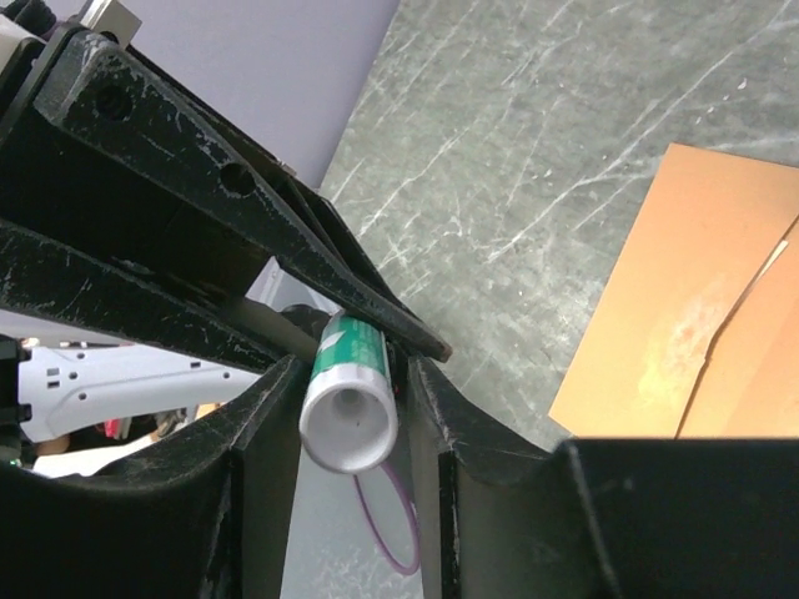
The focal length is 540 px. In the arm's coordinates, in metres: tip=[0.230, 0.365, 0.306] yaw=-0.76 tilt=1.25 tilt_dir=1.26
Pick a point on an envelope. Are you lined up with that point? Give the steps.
Envelope: at (724, 352)
Going straight down, the gripper lands at: (755, 374)
Gap right in the picture ≈ -0.016 m
Gap up in the picture ≈ 0.014 m
Picture right, in the arm's axes = (cos(yaw), sin(yaw)) = (cos(-0.76), sin(-0.76)) = (0.725, -0.689)
Picture up, in the arm's axes = (-sin(yaw), cos(yaw)) = (0.689, 0.725)
Move = gap right * picture right + gap up * picture up = -0.016 * (0.725, -0.689) + 0.014 * (0.689, 0.725) = (-0.002, 0.021) m
New position = tip + move = (0.230, 0.365) + (-0.002, 0.021) = (0.228, 0.386) m
Distance to move = sqrt((-0.002)^2 + 0.021^2) = 0.021 m
Lined up (within 0.02 m)? 0.021 >= 0.02, so no
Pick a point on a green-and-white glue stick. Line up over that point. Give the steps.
Green-and-white glue stick: at (348, 421)
Going straight down, the gripper lands at: (755, 374)
Gap right in the picture ≈ 0.021 m (measured in the arm's xy plane; from this camera angle, the point appears left of the landing spot)
Gap up in the picture ≈ -0.013 m
Picture right, in the arm's axes = (cos(yaw), sin(yaw)) = (cos(-0.76), sin(-0.76)) = (0.725, -0.689)
Picture up, in the arm's axes = (-sin(yaw), cos(yaw)) = (0.689, 0.725)
Move = gap right * picture right + gap up * picture up = 0.021 * (0.725, -0.689) + (-0.013) * (0.689, 0.725) = (0.006, -0.024) m
New position = tip + move = (0.230, 0.365) + (0.006, -0.024) = (0.236, 0.341) m
Distance to move = sqrt(0.006^2 + (-0.024)^2) = 0.025 m
Already lined up (within 0.02 m)? 0.025 >= 0.02, so no
